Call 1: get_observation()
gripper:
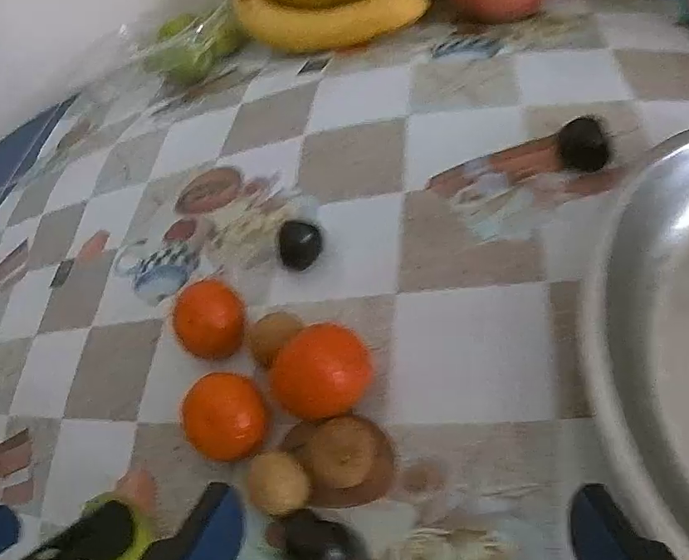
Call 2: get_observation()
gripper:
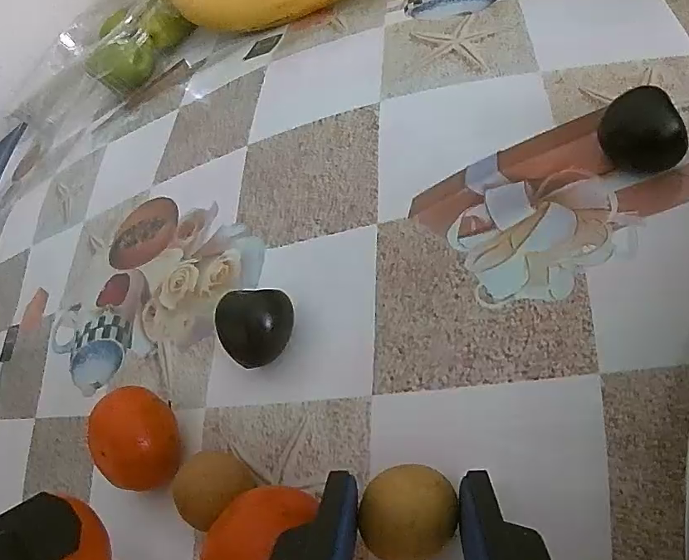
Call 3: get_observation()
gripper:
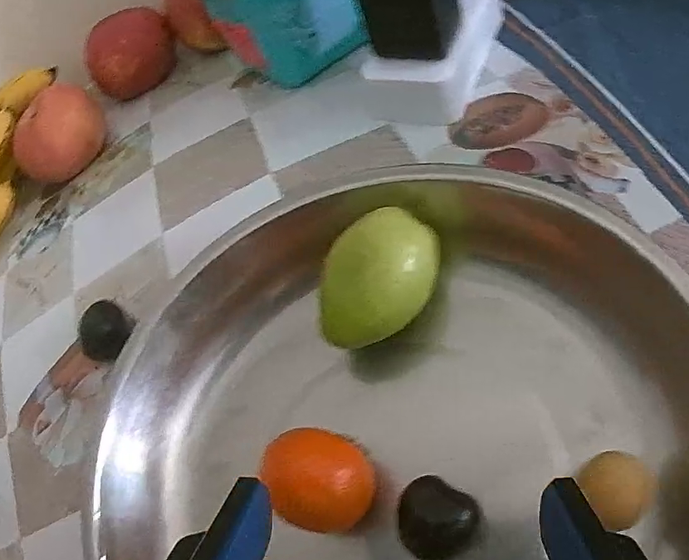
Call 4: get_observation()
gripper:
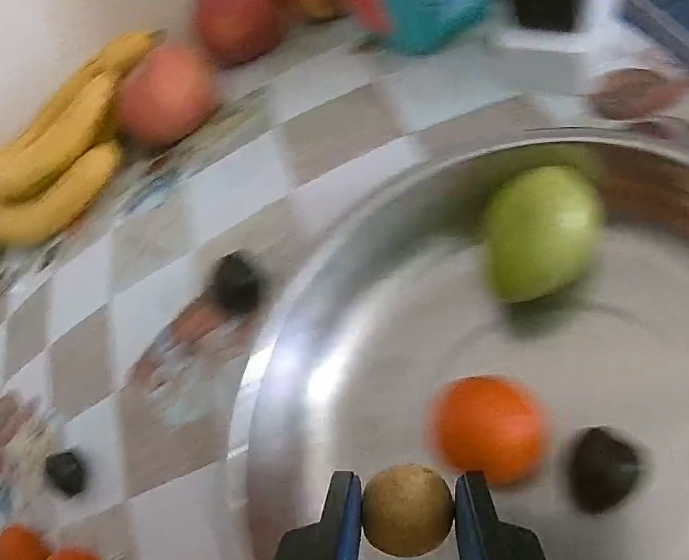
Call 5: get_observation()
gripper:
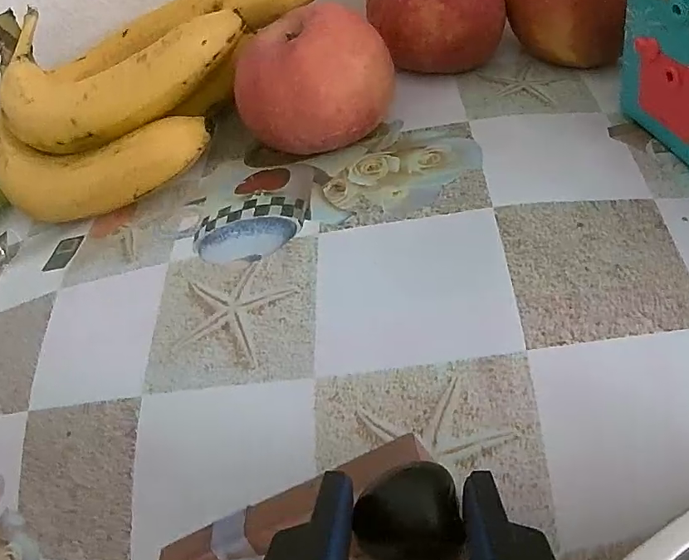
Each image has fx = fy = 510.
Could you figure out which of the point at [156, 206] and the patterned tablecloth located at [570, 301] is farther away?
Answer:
the point at [156, 206]
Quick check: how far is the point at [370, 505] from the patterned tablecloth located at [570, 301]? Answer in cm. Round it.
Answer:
9cm
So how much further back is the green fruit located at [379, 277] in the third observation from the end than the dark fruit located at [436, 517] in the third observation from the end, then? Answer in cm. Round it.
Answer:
3cm
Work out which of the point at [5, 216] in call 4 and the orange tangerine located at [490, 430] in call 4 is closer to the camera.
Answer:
the orange tangerine located at [490, 430] in call 4
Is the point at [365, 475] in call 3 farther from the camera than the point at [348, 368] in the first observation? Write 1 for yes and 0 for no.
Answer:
0
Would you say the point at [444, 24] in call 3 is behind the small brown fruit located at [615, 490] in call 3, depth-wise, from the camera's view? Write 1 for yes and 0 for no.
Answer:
1
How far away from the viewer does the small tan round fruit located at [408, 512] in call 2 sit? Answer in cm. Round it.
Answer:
11cm
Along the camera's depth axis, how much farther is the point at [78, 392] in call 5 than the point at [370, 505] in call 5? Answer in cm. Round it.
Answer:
7cm
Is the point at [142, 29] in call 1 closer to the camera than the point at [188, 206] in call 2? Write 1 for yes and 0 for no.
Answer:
0
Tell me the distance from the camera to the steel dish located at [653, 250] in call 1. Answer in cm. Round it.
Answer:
18cm
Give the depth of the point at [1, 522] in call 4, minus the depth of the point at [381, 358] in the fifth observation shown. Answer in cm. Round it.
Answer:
10cm
